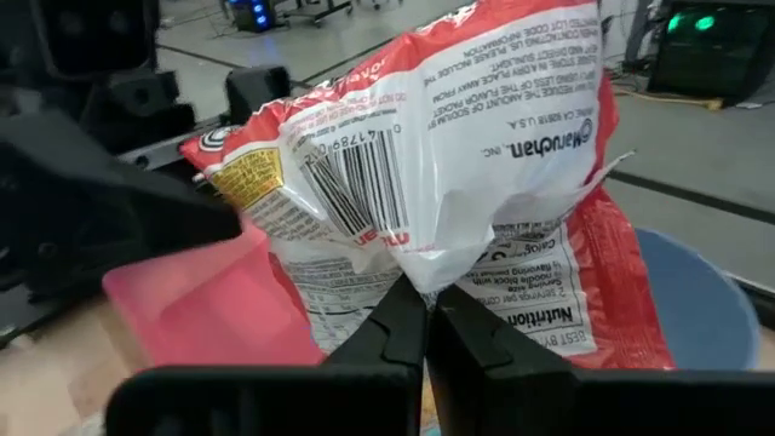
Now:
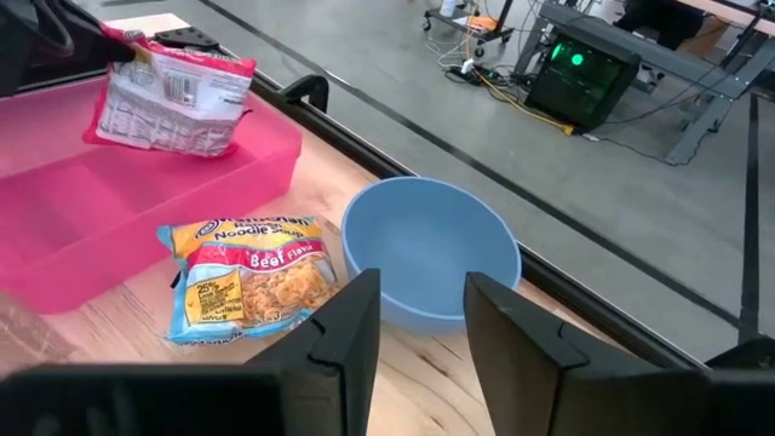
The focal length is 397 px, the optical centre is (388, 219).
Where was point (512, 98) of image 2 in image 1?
[630, 89]
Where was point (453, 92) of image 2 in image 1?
hidden
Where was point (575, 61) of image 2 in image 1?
[703, 25]
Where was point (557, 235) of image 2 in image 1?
[736, 232]
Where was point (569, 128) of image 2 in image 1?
[716, 103]
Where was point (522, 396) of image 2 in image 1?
on the gripper
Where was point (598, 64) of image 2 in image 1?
[737, 19]
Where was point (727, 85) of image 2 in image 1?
out of view
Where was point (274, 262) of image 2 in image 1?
hidden
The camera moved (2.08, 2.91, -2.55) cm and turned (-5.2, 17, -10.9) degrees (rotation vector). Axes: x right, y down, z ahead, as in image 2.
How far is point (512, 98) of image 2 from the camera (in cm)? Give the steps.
In image 1: (630, 89)
Lens distortion: small
Corrected for the turn = (630, 89) rotated by (5.2, -17, 10.9) degrees = (515, 101)
Disparity in x = 515 − 512 = 3 px, too small to triangulate
Depth by eye ≈ 276.1 cm
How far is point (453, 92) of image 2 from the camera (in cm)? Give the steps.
In image 1: hidden, so can't triangulate
Depth by eye ≈ 267.8 cm
